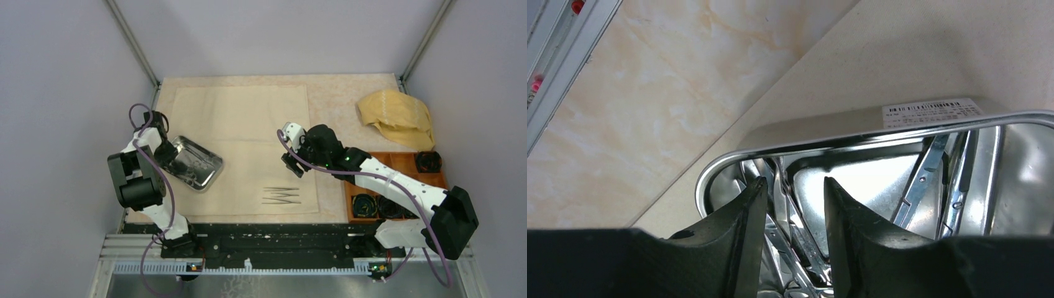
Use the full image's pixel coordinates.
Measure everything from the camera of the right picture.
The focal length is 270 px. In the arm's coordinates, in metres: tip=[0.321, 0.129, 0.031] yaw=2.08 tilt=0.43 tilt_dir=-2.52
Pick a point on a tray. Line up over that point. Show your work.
Tray: at (818, 127)
Going straight down, the gripper lands at: (795, 172)
Offset right in the picture: about 0.012 m
Offset up in the picture: about 0.032 m
Picture right, in the arm's axes = (cos(yaw), sin(yaw)) = (cos(2.08), sin(2.08)) = (-0.487, 0.873)
Picture up, in the arm's axes = (-sin(yaw), cos(yaw)) = (-0.873, -0.487)
Move = offset right * picture right + offset up * picture up = 0.012 * (-0.487, 0.873) + 0.032 * (-0.873, -0.487) = (-0.034, -0.005) m
Goal = tip + move = (0.321, 0.129) + (-0.034, -0.005) = (0.287, 0.124) m
Length of the move = sqrt((-0.034)^2 + (-0.005)^2) = 0.034 m
Already lined up (within 0.02 m)? 0.034 >= 0.02, so no
